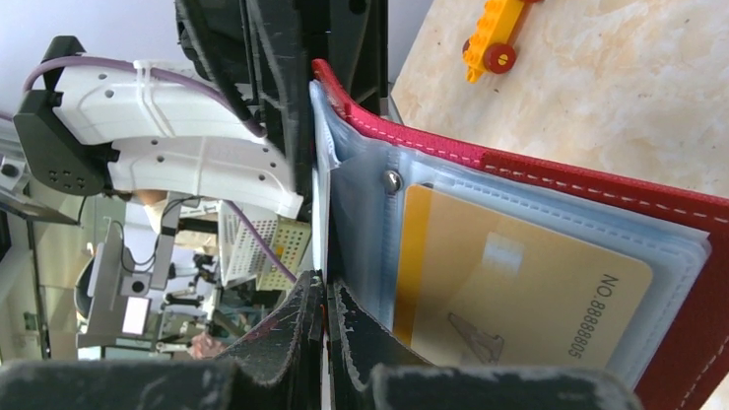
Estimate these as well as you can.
If the card holder located at (707, 338) is the target, which direction of camera turn would correct the aim, right or left?
Right.
Which way does the tan-yellow credit card located at (518, 296) travel if it's shoved inward, toward the photo's middle, right or left?
Left.
Would nudging the camera rightward bring the card holder located at (707, 338) closer to the middle of the view?
Yes.
